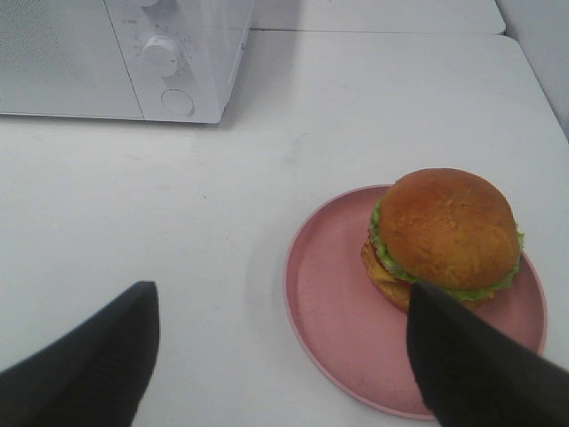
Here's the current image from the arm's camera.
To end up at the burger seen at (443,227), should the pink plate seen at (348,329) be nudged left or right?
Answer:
Right
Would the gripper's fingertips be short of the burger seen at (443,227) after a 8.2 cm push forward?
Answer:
Yes
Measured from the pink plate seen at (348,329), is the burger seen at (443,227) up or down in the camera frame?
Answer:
Up
